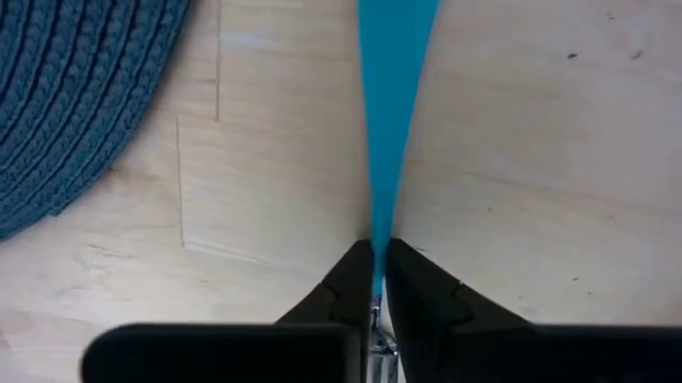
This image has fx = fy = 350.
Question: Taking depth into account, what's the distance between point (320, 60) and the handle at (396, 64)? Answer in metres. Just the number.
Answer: 0.016

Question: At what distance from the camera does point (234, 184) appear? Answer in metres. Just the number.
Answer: 0.083

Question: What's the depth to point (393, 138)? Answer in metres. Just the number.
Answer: 0.080

